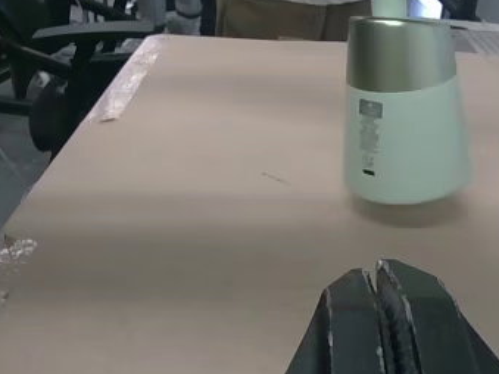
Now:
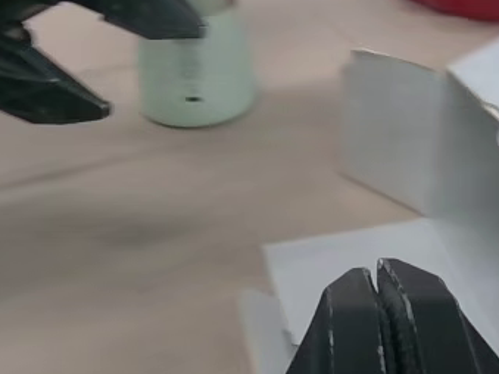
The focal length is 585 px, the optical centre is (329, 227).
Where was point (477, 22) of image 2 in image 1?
out of view
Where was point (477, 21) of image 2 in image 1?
out of view
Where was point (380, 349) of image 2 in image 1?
on the gripper
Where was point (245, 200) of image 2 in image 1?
hidden
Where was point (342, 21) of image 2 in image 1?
out of view
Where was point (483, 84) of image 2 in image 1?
out of view
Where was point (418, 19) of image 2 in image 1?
out of view
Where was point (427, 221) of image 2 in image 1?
out of view
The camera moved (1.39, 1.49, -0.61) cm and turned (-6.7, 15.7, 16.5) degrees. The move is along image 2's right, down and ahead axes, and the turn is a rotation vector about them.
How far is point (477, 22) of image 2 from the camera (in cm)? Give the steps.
Match in image 1: out of view, so can't triangulate
Depth: about 52.2 cm
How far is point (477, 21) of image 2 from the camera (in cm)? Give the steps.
Match in image 1: out of view, so can't triangulate
Depth: about 52.5 cm
